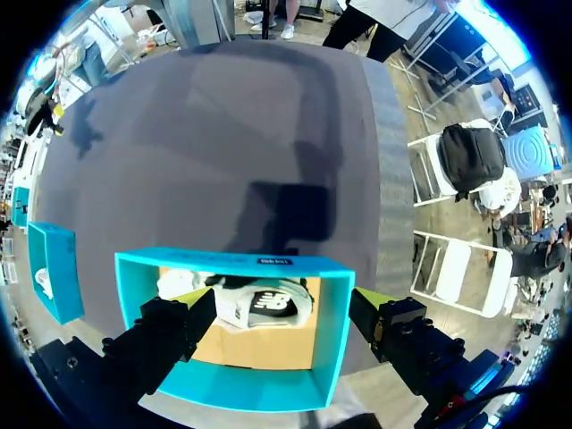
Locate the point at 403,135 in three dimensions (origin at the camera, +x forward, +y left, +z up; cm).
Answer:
(41.2, -33.0, 23.2)

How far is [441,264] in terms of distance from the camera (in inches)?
47.75

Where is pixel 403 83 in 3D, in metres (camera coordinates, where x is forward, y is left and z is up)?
(1.321, -1.268, 1.443)

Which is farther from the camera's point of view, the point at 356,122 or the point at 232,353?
the point at 356,122

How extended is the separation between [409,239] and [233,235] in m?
0.415

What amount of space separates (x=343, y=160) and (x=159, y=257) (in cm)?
40.1

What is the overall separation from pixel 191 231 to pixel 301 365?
1.308 feet

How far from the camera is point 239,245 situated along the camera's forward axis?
362mm

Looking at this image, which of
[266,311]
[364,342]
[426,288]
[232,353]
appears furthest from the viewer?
[426,288]

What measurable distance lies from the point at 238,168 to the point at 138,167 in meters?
0.266

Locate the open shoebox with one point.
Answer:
(233,261)

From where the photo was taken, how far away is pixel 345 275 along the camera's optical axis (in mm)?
234

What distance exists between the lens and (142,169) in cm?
35.2

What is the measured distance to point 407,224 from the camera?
1.305ft

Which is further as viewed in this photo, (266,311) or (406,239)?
(406,239)

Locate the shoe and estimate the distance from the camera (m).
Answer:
[261,307], 0.306 m

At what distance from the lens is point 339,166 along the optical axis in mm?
388

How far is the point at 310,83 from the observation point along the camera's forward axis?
0.397 meters

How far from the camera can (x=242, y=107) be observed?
379 millimetres
